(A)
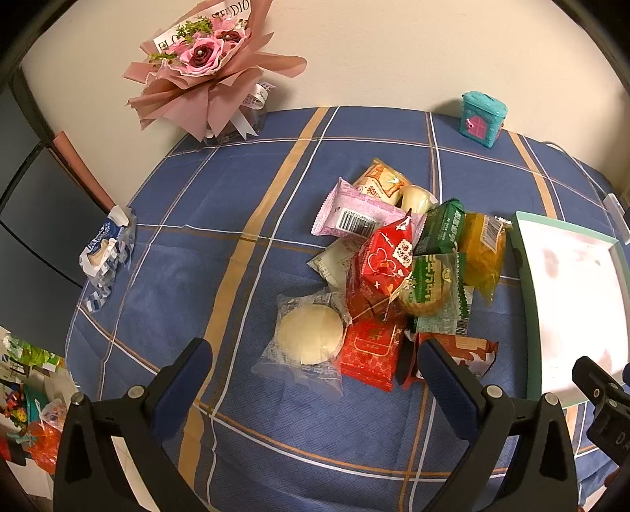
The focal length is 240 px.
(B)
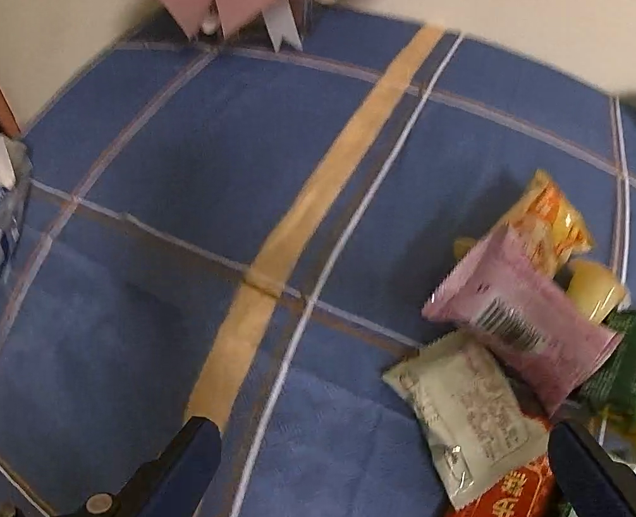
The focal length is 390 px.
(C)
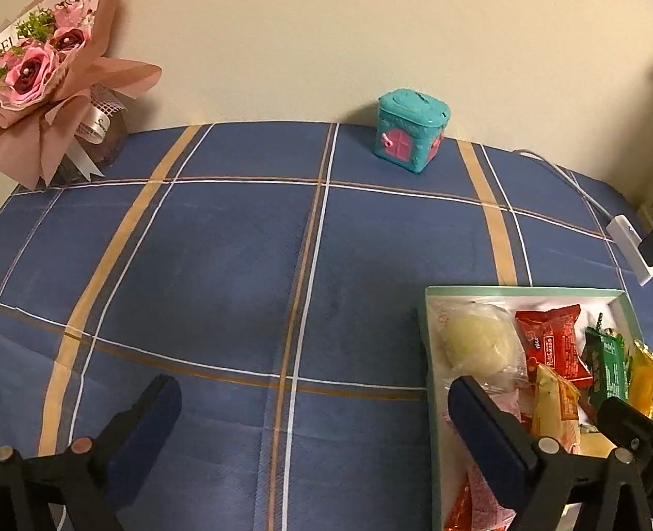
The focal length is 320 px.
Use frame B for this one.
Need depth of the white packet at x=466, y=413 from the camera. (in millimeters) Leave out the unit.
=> 173
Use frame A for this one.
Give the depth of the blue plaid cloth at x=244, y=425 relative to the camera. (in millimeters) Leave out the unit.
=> 192
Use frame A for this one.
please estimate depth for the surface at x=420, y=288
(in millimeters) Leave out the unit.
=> 185
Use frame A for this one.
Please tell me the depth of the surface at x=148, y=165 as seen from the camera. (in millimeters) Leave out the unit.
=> 502
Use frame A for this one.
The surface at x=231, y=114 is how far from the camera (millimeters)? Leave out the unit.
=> 318
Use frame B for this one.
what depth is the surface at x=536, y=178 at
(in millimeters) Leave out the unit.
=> 237
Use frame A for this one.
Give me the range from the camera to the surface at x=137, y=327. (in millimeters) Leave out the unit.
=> 270
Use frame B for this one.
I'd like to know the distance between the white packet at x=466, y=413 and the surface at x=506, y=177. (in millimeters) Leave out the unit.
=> 187
